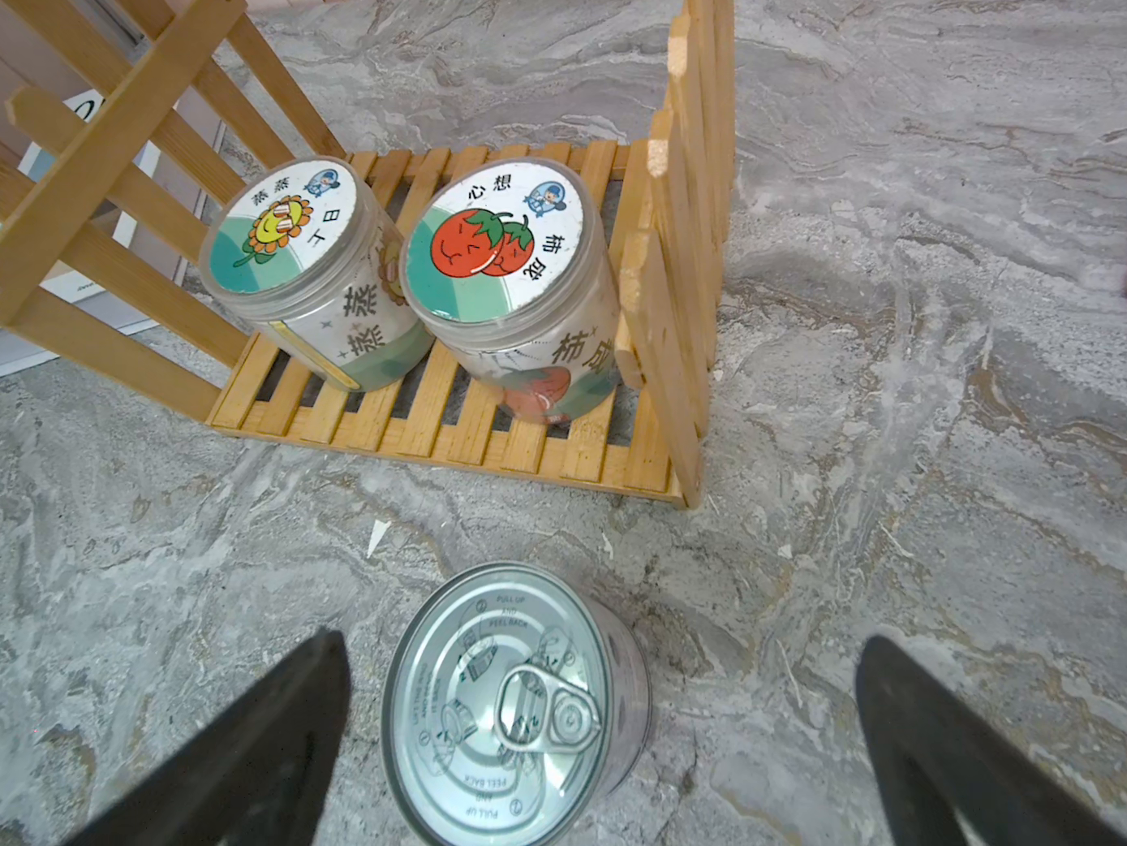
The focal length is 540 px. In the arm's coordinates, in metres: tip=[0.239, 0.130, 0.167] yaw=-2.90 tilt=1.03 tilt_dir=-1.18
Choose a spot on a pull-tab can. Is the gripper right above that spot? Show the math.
Pull-tab can: at (514, 693)
Going straight down, the gripper lands at: (695, 691)
Gap right in the image ≈ -0.048 m
Gap up in the image ≈ -0.002 m
Image right, in the arm's axes = (cos(yaw), sin(yaw)) = (cos(-2.90), sin(-2.90)) = (-0.971, -0.239)
Image up, in the arm's axes = (-sin(yaw), cos(yaw)) = (0.239, -0.971)
Move = gap right × image right + gap up × image up = -0.048 × (-0.971, -0.239) + (-0.002) × (0.239, -0.971) = (0.046, 0.013) m
New position = tip + move = (0.239, 0.130) + (0.046, 0.013) = (0.285, 0.143) m
Distance to move = √(0.046² + 0.013²) = 0.048 m
Lined up (within 0.02 m)? 0.048 ≥ 0.02, so no
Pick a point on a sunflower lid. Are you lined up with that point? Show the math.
Sunflower lid: at (282, 226)
Going straight down, the gripper lands at: (695, 691)
Gap right in the image ≈ -0.164 m
Gap up in the image ≈ 0.172 m
Image right, in the arm's axes = (cos(yaw), sin(yaw)) = (cos(-2.90), sin(-2.90)) = (-0.971, -0.239)
Image up, in the arm's axes = (-sin(yaw), cos(yaw)) = (0.239, -0.971)
Move = gap right × image right + gap up × image up = -0.164 × (-0.971, -0.239) + 0.172 × (0.239, -0.971) = (0.200, -0.128) m
New position = tip + move = (0.239, 0.130) + (0.200, -0.128) = (0.439, 0.002) m
Distance to move = √(0.200² + (-0.128)²) = 0.237 m
Lined up (within 0.02 m)? 0.237 ≥ 0.02, so no
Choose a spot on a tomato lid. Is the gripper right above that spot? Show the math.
Tomato lid: at (498, 233)
Going straight down, the gripper lands at: (695, 691)
Gap right in the image ≈ -0.055 m
Gap up in the image ≈ 0.148 m
Image right, in the arm's axes = (cos(yaw), sin(yaw)) = (cos(-2.90), sin(-2.90)) = (-0.971, -0.239)
Image up, in the arm's axes = (-sin(yaw), cos(yaw)) = (0.239, -0.971)
Move = gap right × image right + gap up × image up = -0.055 × (-0.971, -0.239) + 0.148 × (0.239, -0.971) = (0.089, -0.131) m
New position = tip + move = (0.239, 0.130) + (0.089, -0.131) = (0.328, -0.001) m
Distance to move = √(0.089² + (-0.131)²) = 0.158 m
Lined up (within 0.02 m)? 0.158 ≥ 0.02, so no
